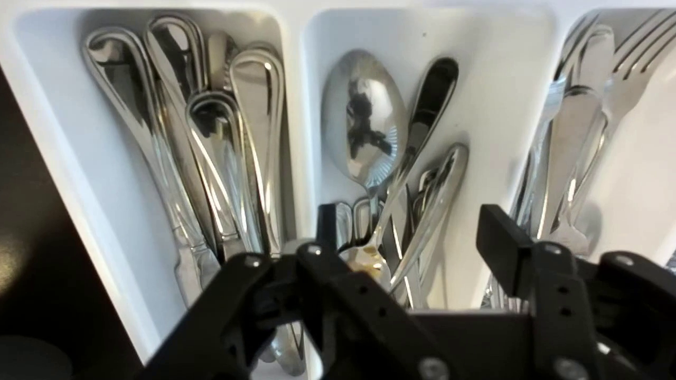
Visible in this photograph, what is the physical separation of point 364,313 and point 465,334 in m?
0.024

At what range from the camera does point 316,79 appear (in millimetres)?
163

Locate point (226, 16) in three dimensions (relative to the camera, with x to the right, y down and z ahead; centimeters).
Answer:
(-4.6, -7.0, 15.5)

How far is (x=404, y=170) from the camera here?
202mm

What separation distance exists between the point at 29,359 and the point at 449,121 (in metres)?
0.303

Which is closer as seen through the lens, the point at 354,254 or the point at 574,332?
the point at 574,332

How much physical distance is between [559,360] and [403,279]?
17.3cm

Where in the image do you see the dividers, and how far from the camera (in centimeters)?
(292, 106), 15.6 centimeters

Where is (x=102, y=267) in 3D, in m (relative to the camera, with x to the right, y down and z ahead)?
(-0.106, 0.034, 0.172)

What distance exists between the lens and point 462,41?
17.2 cm

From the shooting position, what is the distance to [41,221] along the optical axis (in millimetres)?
219

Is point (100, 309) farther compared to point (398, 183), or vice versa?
point (100, 309)

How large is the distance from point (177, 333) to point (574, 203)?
0.224 metres

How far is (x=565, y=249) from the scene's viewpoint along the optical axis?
0.126m

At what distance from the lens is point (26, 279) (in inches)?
9.49

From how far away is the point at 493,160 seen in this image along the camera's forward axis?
0.610 feet

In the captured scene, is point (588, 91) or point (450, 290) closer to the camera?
point (588, 91)

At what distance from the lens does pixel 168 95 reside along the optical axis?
16.9cm
